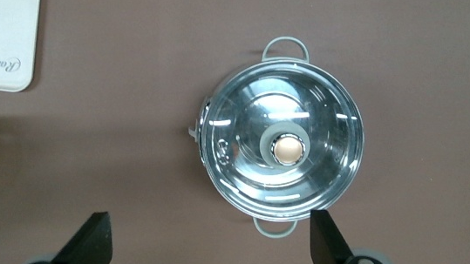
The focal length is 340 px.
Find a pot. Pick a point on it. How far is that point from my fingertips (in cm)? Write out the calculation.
Where the fingertips would meet: at (211, 216), depth ≈ 16.4 cm
Pot: at (278, 131), depth ≈ 46.5 cm
Ahead = object depth − fingertip depth = 46.5 − 16.4 = 30.1 cm
Right of the fingertips ≈ 7.3 cm
Down from the fingertips ≈ -0.8 cm
Distance = √(ahead² + right² + down²) = √(30.1² + 7.3² + (-0.8)²) = 31.0 cm
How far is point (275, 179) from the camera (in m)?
0.57
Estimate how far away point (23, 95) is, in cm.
62.4
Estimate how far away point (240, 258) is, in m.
0.64
